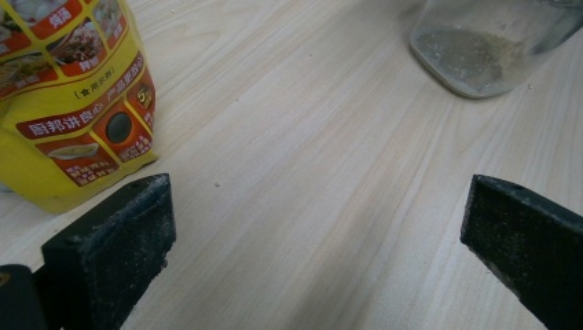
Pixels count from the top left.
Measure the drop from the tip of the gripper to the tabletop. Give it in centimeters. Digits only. 3
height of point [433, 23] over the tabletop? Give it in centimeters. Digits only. 2
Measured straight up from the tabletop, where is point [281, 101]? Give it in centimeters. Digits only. 0
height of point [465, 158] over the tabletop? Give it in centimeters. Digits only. 0
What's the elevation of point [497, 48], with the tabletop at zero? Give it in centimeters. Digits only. 3
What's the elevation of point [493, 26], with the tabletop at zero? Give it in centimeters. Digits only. 4
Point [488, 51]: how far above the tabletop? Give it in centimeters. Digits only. 3
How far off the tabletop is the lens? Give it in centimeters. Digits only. 13
